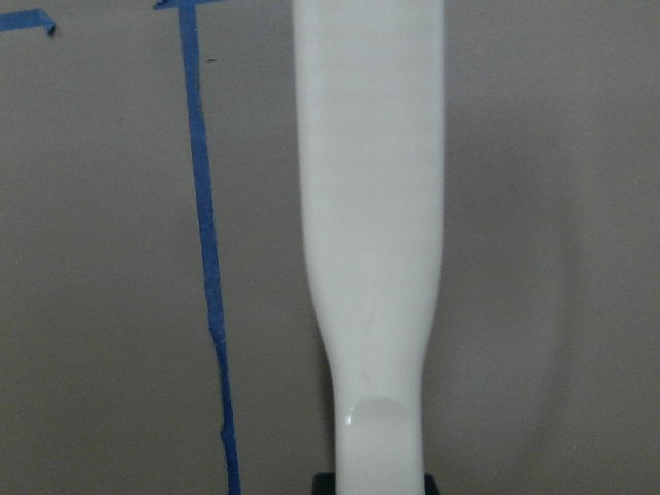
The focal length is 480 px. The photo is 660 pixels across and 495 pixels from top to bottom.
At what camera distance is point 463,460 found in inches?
10.94

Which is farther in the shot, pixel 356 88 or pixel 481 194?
pixel 481 194

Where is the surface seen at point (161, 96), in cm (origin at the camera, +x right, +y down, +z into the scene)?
(-10.0, -8.8, 28.0)

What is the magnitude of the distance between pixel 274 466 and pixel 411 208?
22.4 centimetres

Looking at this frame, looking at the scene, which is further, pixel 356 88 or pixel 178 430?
pixel 178 430

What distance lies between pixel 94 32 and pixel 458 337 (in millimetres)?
279

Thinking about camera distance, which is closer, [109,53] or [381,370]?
[381,370]

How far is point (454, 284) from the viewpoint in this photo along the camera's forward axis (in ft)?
0.899

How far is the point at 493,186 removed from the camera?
0.885 ft

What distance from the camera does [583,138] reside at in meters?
0.265

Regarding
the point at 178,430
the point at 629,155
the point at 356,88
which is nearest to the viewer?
the point at 356,88

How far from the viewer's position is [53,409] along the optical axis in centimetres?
29.5

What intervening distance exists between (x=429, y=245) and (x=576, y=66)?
0.664 feet

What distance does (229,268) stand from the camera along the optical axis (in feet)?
0.926

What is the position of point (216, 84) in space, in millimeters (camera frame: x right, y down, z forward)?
(-67, -94, 277)

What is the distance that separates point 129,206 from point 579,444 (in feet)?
0.975

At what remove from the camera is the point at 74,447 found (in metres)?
0.295

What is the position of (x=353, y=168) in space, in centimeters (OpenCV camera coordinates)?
(0.6, -2.0, 12.1)

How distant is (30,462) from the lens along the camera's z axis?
29.8 centimetres

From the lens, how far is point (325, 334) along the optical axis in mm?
131

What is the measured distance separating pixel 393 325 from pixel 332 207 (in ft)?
0.113

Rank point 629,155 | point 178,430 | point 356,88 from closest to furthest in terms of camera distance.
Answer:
point 356,88, point 629,155, point 178,430

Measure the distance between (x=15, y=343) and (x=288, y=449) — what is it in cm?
18.1
